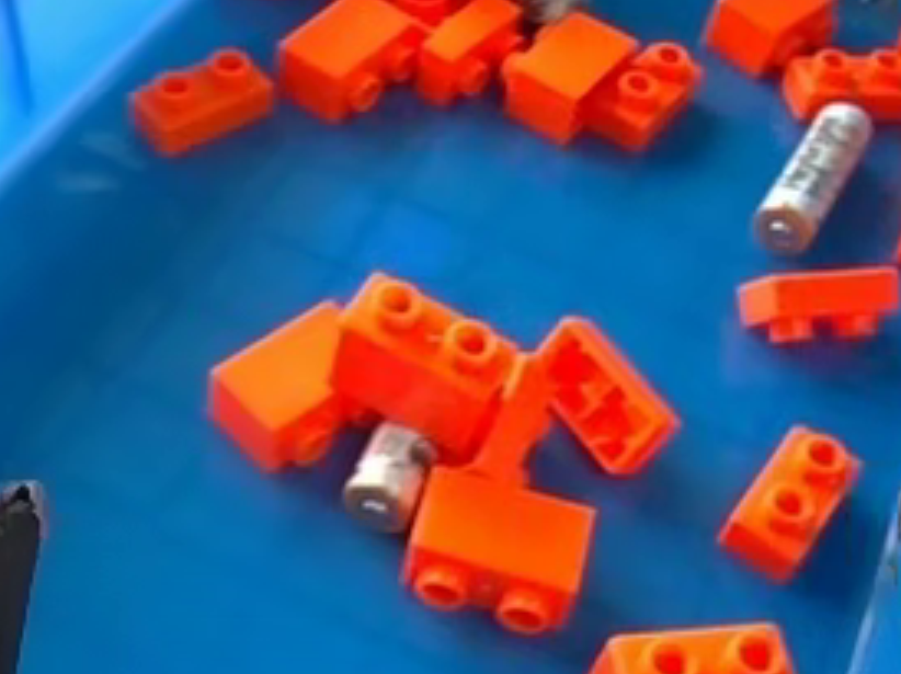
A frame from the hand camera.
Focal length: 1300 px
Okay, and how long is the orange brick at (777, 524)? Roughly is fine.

3 centimetres

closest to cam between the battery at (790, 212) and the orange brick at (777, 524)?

the orange brick

